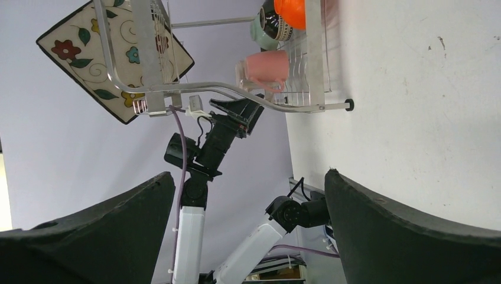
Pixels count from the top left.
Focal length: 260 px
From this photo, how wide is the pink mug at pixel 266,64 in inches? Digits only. 4
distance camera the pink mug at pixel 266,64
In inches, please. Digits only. 25
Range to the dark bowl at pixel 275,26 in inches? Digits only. 23
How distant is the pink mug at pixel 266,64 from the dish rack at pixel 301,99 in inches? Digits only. 6
